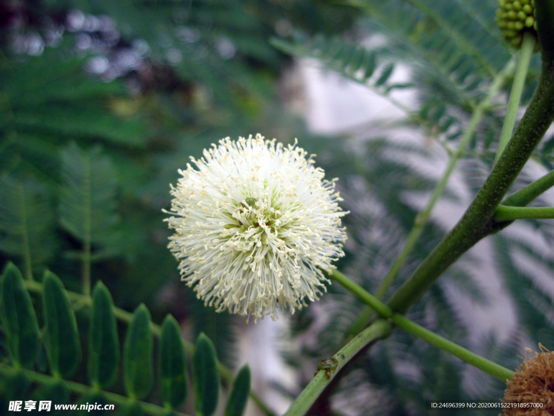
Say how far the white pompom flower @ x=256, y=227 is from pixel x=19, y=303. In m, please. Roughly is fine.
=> 0.03 meters
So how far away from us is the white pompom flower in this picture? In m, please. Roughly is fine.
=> 0.05 meters
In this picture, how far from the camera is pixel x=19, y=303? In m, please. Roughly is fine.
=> 0.04 meters
